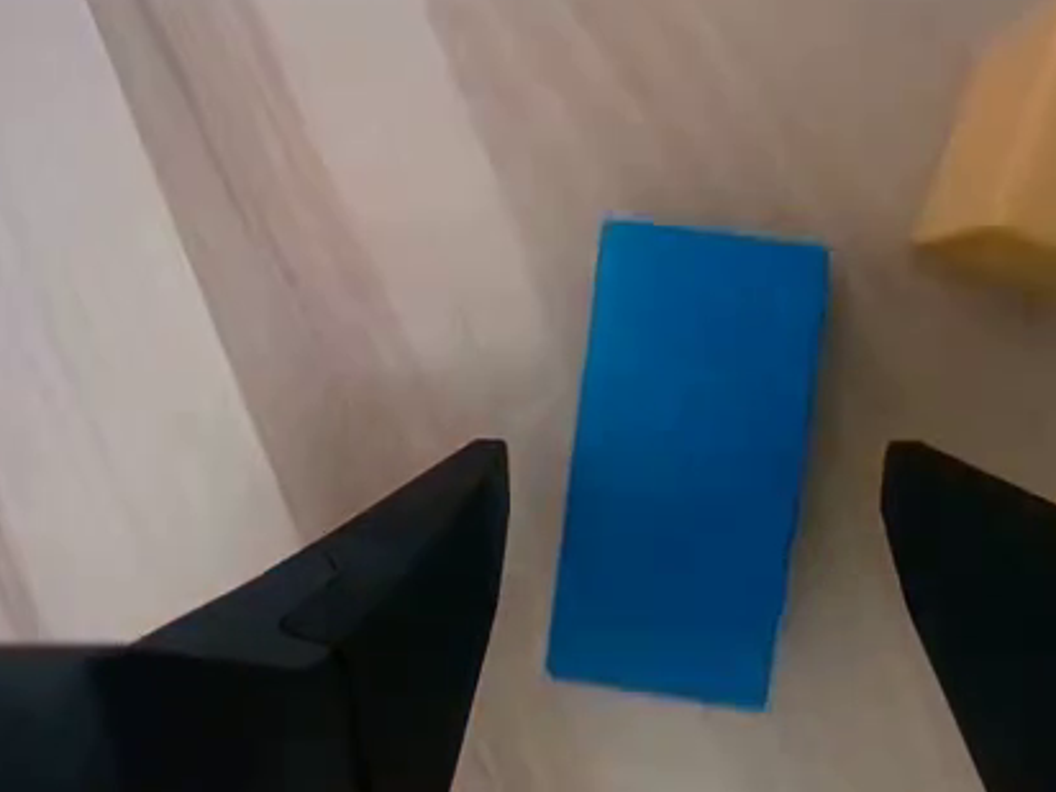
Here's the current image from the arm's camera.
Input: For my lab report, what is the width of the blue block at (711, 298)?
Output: ~2.8 centimetres
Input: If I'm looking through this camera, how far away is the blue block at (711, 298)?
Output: ~10.1 centimetres
